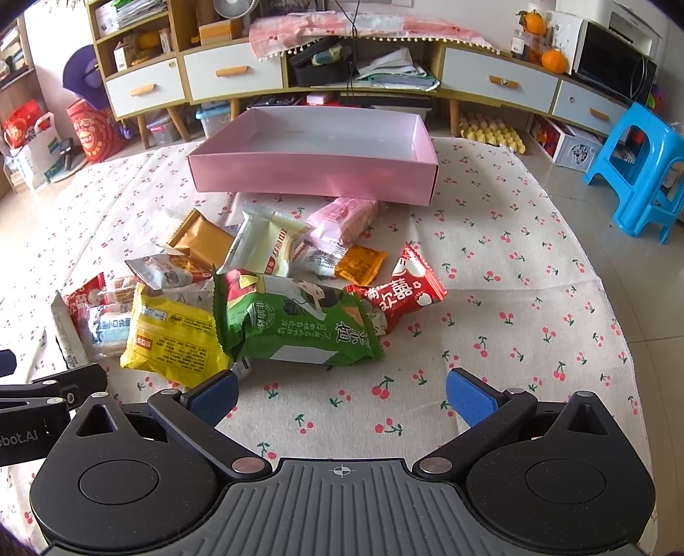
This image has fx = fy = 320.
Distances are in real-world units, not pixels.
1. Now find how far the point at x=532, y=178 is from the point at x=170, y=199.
about 47.9cm
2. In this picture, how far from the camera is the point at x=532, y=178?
about 36.8cm
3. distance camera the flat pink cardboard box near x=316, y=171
about 28.3cm
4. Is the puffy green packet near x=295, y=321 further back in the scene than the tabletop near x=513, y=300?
nope
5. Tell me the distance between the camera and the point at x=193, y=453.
about 5.5cm
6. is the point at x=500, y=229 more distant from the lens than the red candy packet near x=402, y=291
yep
